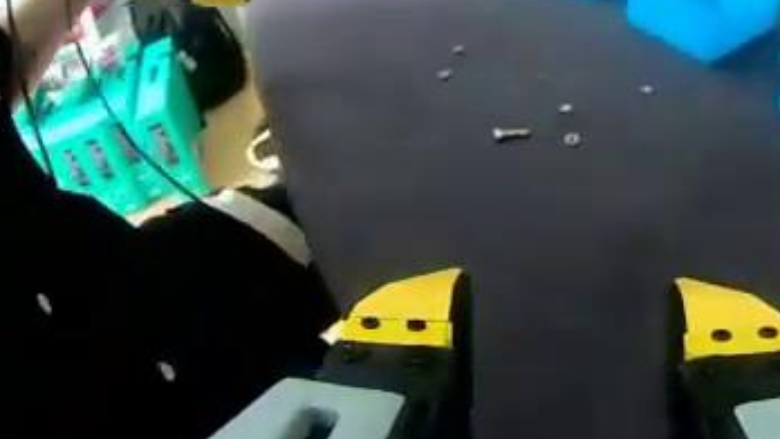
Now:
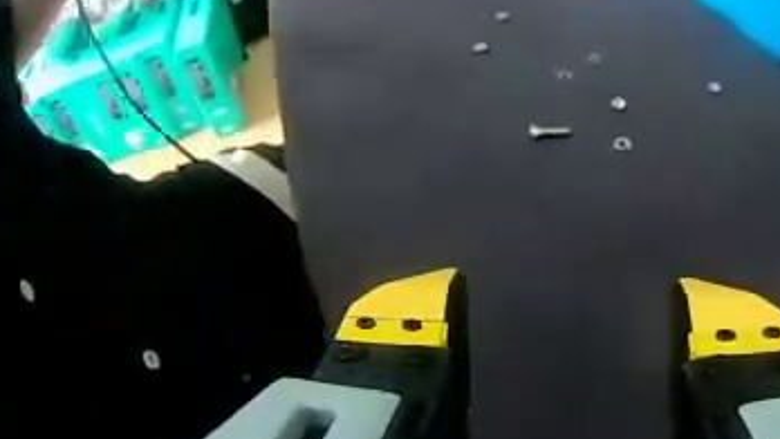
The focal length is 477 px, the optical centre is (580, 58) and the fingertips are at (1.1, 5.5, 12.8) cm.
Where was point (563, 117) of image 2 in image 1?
[520, 123]
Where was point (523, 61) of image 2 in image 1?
[480, 83]
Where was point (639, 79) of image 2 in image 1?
[583, 89]
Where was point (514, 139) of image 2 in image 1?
[481, 146]
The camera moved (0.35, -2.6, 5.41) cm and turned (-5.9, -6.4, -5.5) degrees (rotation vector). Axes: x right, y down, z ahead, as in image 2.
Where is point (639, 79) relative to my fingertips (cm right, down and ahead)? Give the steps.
Match in image 1: (583, 89)
Lens distortion: small
Corrected for the turn = (583, 89) rotated by (5.9, 6.4, 5.5) degrees = (636, 43)
Shift in y = 43 − 79 = -36 px
Pixels from centre = 43 − 58 = -15 px
Depth = (focal length × move down − pixels from centre × move ahead) / shift = (477 × (-2.6) − (-15) × 5.41) / (-36) = (-1240.2 − (-81.15)) / (-36) = -1159.05 / (-36) = 32.2 cm
Right of the camera = (x − centre x) × depth / focal length = (639 − 580) × 32.2 / 477 = 4.0 cm
Down from the camera = (y − centre y) × depth / focal length = (79 − 58) × 32.2 / 477 = 1.4 cm
From the fingertips = (right, down, depth) − fingertips = (4.0, 1.4, 32.2) − (1.1, 5.5, 12.8) = (2.9, -4.1, 19.4) cm
If I closed now, would that point be between the fingertips? no
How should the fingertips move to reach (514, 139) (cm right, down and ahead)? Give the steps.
Match in image 1: (481, 146)
Lens distortion: small
Corrected for the turn = (481, 146) rotated by (5.9, 6.4, 5.5) degrees = (531, 88)
Shift in y = 88 − 139 = -51 px
Pixels from centre = 88 − 58 = 30 px
Depth = (focal length × move down − pixels from centre × move ahead) / shift = (477 × (-2.6) − 30 × 5.41) / (-51) = (-1240.2 − 162.3) / (-51) = -1402.5 / (-51) = 27.5 cm
Right of the camera ≈ -3.9 cm
Down from the camera ≈ 4.8 cm
From the fingertips = (right, down, depth) − fingertips = (-3.9, 4.8, 27.5) − (1.1, 5.5, 12.8) = (-5.0, -0.7, 14.7) cm
If I closed now, would that point be between the fingertips? no
